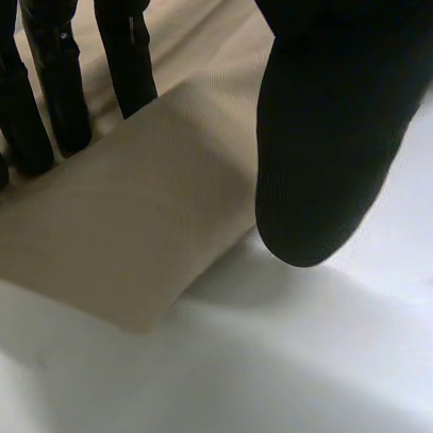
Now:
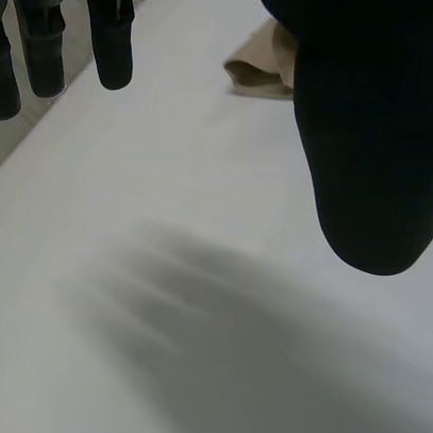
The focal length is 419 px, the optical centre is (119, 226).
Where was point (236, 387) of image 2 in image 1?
out of view
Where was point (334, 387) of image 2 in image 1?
out of view
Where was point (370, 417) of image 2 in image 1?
out of view
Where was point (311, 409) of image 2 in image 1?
out of view
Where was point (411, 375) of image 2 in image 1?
out of view
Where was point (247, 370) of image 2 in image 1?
out of view
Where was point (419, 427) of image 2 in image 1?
out of view
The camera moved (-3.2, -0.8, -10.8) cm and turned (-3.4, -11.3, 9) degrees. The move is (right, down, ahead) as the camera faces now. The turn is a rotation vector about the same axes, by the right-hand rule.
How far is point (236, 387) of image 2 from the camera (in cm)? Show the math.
In image 1: out of view, so can't triangulate
Estimated depth ≈ 19.8 cm
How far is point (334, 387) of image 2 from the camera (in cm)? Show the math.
In image 1: out of view, so can't triangulate
Estimated depth ≈ 17.1 cm
